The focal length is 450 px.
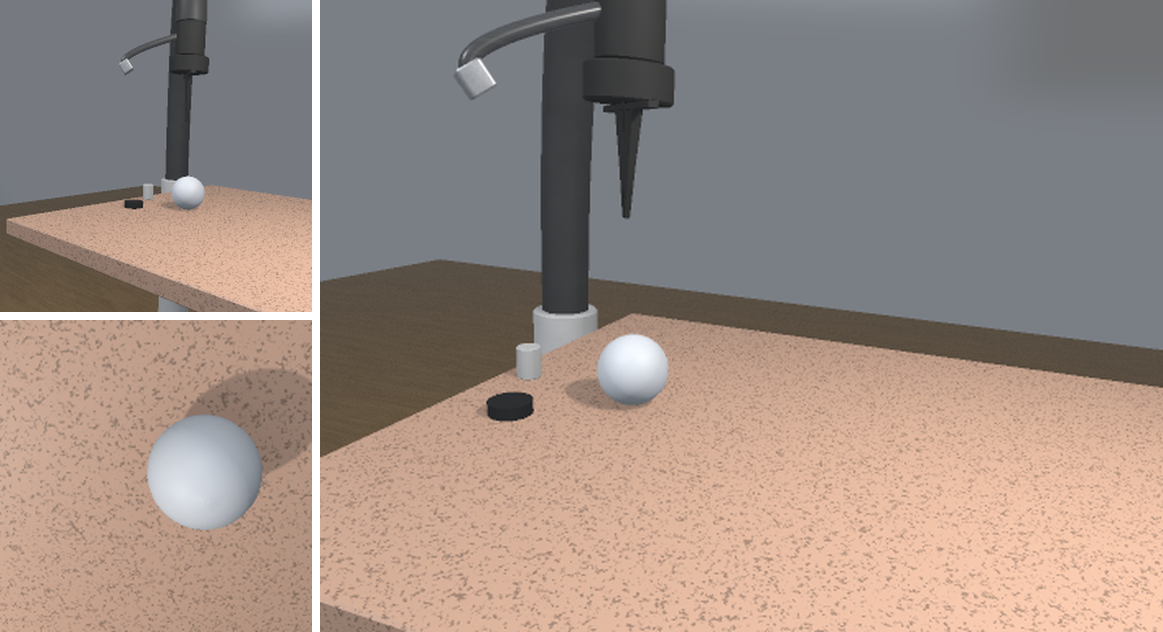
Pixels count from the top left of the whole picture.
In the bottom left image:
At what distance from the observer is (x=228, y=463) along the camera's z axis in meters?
0.24

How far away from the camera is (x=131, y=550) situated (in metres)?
0.35

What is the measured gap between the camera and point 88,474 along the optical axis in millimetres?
324

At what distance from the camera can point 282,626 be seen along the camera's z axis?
38.7 centimetres

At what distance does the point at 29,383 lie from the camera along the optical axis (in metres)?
0.29

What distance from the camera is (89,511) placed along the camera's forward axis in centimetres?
33.9

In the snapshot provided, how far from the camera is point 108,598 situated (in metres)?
0.38

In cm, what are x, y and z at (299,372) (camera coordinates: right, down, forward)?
(9.3, -6.9, 28.1)

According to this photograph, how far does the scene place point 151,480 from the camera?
0.875 ft

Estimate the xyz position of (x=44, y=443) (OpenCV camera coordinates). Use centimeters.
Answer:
(-7.9, -2.4, 31.5)

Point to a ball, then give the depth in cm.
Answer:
(204, 472), 24.4 cm
